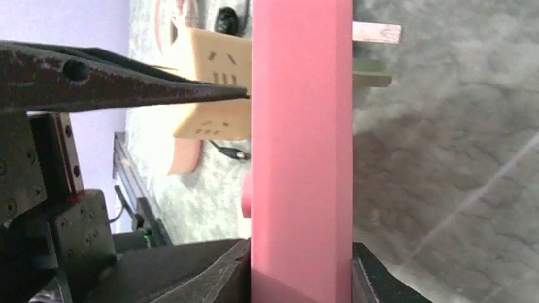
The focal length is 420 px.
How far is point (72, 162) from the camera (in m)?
0.206
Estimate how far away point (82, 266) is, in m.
0.196
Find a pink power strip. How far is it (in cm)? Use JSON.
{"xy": [301, 19], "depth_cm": 12.3}
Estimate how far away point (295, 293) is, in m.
0.121
